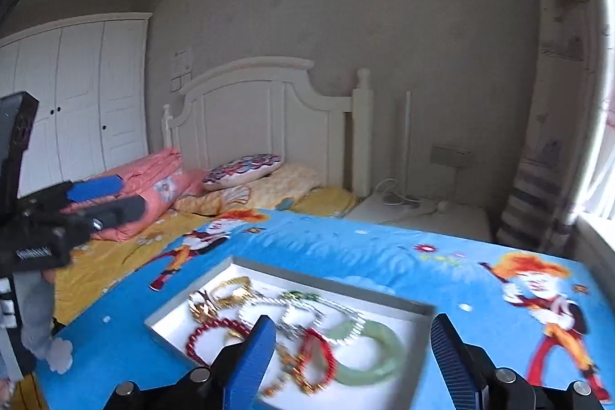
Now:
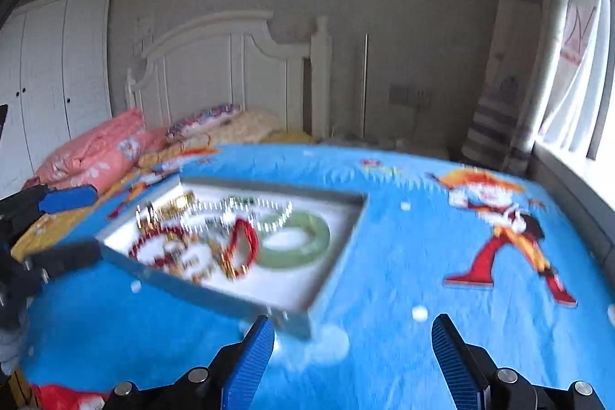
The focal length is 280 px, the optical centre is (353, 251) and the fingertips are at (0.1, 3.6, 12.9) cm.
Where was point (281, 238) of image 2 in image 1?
[352, 349]
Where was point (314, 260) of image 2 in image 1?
[390, 376]
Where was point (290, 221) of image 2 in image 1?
[362, 332]
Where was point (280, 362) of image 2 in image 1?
out of view
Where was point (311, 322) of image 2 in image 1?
out of view
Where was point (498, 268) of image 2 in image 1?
[548, 373]
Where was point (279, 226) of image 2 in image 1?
[351, 340]
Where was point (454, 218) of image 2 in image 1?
[509, 318]
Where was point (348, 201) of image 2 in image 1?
[416, 310]
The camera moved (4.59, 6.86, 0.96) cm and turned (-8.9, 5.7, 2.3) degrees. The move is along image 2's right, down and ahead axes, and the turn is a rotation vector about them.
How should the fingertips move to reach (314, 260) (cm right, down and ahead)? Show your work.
Same point in image 1: (390, 376)
Lens distortion: too large to triangulate
Depth ≈ 24.4 cm
Right of the camera = (x − centre x) × depth / focal length = (314 − 353) × 24.4 / 280 = -3.4 cm
Down from the camera = (y − centre y) × depth / focal length = (260 − 251) × 24.4 / 280 = 0.8 cm
From the fingertips = (right, down, depth) − fingertips = (-3.4, 0.8, 24.4) − (0.1, 3.6, 12.9) = (-3.5, -2.8, 11.5) cm
Is that point where the fingertips would close? no
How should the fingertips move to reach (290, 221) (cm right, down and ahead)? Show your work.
Same point in image 1: (362, 332)
Lens distortion: small
With the camera's turn undone = (362, 332) rotated by (8.9, -5.7, -2.3) degrees = (337, 287)
Parallax in y = 287 − 221 = 66 px
Pixels from centre = 287 − 251 = 36 px
Depth = (focal length × move down − pixels from centre × move ahead) / parallax = (280 × 6.86 − 36 × 0.96) / 66 = (1920.8 − 34.56) / 66 = 1886.24 / 66 = 28.6 cm
Right of the camera ≈ -6.6 cm
Down from the camera ≈ -3.1 cm
From the fingertips = (right, down, depth) − fingertips = (-6.6, -3.1, 28.6) − (0.1, 3.6, 12.9) = (-6.7, -6.7, 15.7) cm
Is that point where the fingertips would close? no
